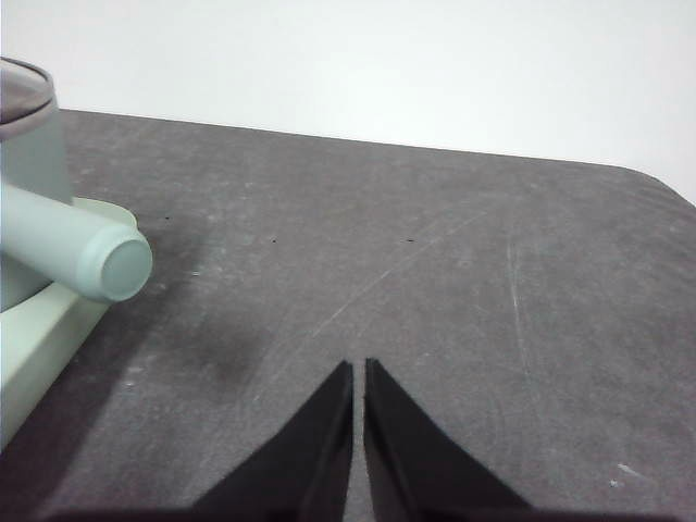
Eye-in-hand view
Pick the farther one: the spot at pixel (x=600, y=332) or the spot at pixel (x=140, y=27).
spot at pixel (x=140, y=27)

How far from the spot at pixel (x=481, y=477) is the spot at pixel (x=447, y=150)? Give it in mm. Roughly is fine. Leave out the unit.
678

Measured from the camera, is the spot at pixel (x=382, y=498) farther than the spot at pixel (x=447, y=150)? Write 1 for yes and 0 for no.
0

What distance separates the spot at pixel (x=481, y=477) from the camera? Give it in mm. Roughly is fine. Leave out the unit.
73

